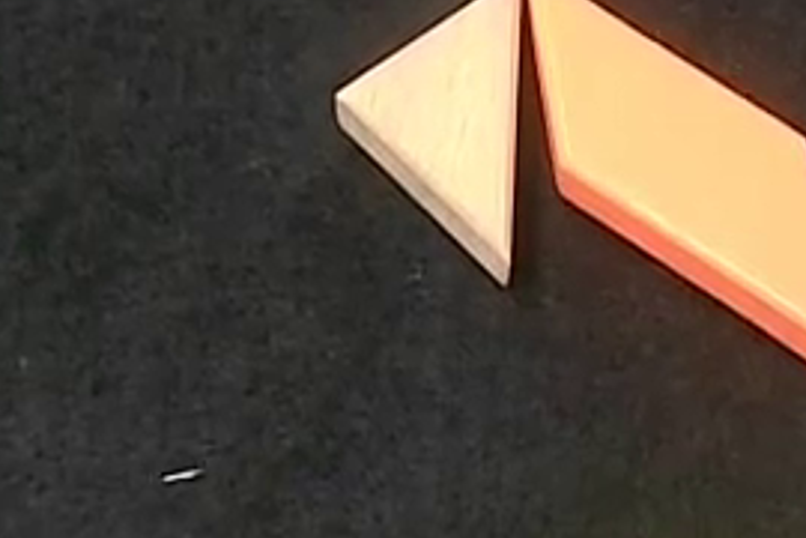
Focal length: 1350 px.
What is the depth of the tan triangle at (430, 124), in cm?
19.2
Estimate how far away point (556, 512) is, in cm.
17.4
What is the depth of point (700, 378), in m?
0.182
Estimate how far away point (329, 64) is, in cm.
19.7
